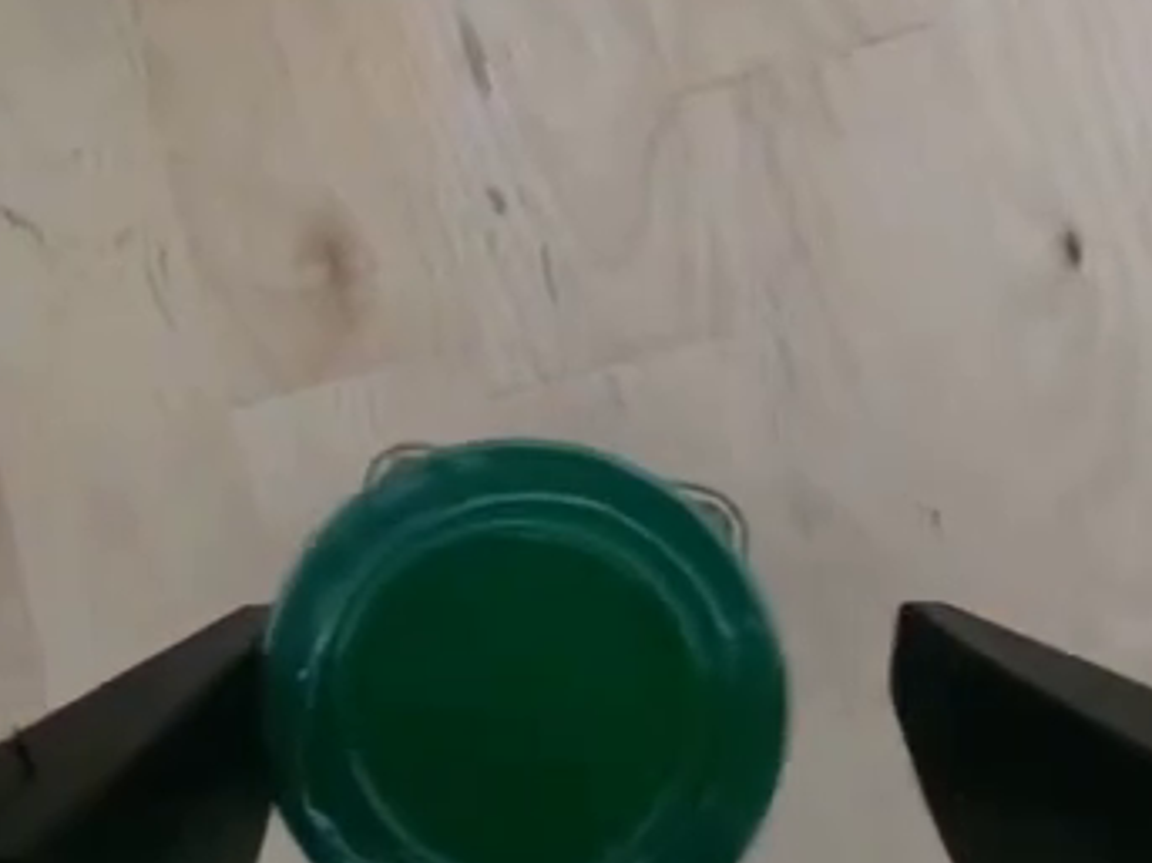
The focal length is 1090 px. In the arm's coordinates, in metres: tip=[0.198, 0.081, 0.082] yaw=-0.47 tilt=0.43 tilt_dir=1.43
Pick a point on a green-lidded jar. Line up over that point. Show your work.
Green-lidded jar: pixel (528, 700)
Spot straight below the gripper: (591, 647)
Gap right in the image ≈ -0.004 m
Gap up in the image ≈ -0.002 m
Image right, in the arm's axes = (cos(yaw), sin(yaw)) = (cos(-0.47), sin(-0.47)) = (0.892, -0.453)
Image up, in the arm's axes = (-sin(yaw), cos(yaw)) = (0.453, 0.892)
Move = gap right · image right + gap up · image up = -0.004 · (0.892, -0.453) + (-0.002) · (0.453, 0.892) = (-0.004, 0.000) m
Target = tip + move = (0.198, 0.081) + (-0.004, 0.000) = (0.194, 0.081) m
Distance to move = √((-0.004)² + 0.000²) = 0.004 m
Lined up already (within 0.02 m)? 0.004 < 0.02, so yes
